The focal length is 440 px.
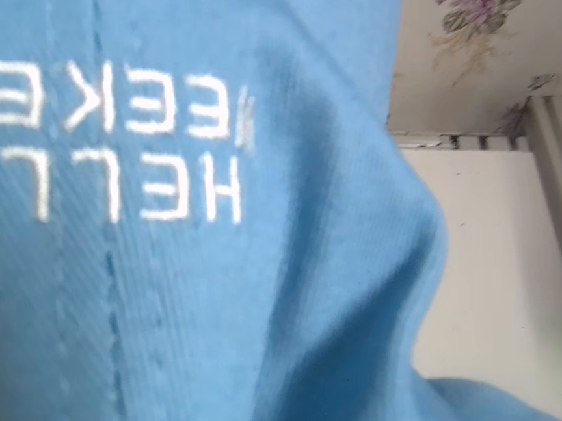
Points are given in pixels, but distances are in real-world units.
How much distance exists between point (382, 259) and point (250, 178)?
3.1cm

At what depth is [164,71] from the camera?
6.6cm

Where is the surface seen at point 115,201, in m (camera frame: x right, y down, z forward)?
(-0.023, -0.001, 0.059)

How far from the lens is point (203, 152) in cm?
6.8

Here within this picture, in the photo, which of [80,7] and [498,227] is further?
[498,227]

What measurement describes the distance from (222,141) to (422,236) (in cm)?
4.6

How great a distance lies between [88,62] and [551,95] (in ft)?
2.273

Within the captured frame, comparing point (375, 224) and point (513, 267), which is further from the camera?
point (513, 267)

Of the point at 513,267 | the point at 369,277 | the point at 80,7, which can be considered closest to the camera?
the point at 80,7

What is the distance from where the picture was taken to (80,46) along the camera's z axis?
0.059 metres

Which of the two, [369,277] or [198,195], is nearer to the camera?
[198,195]

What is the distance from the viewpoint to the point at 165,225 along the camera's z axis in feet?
0.202

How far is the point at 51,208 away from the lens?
5.5 cm

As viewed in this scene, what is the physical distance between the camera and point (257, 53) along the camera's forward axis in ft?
0.254

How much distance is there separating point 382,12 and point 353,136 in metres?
0.045

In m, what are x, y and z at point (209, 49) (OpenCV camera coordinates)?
(-0.012, -0.023, 0.071)

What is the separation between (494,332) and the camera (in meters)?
0.441

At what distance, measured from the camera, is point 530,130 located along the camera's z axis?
2.099 feet

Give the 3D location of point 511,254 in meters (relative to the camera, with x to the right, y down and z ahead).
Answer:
(0.208, 0.044, 0.499)

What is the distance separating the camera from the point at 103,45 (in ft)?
0.200

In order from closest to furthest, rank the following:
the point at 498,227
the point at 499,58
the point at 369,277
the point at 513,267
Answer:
the point at 369,277, the point at 513,267, the point at 498,227, the point at 499,58

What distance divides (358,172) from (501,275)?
0.440 meters
